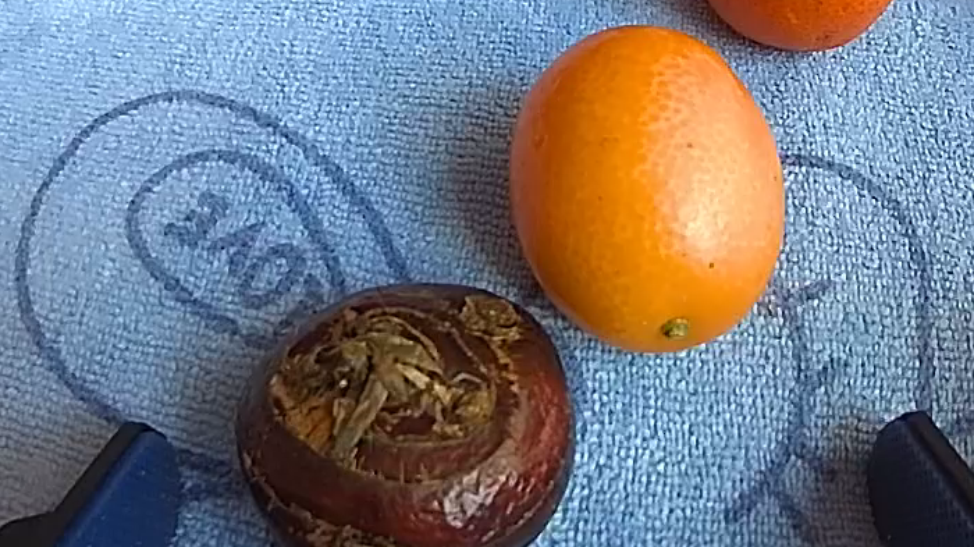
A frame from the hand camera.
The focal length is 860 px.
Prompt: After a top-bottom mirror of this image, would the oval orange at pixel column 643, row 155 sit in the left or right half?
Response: right

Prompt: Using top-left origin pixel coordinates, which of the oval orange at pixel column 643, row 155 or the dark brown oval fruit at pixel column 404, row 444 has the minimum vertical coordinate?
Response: the oval orange

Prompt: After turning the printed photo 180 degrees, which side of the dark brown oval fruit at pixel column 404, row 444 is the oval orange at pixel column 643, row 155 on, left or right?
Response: left

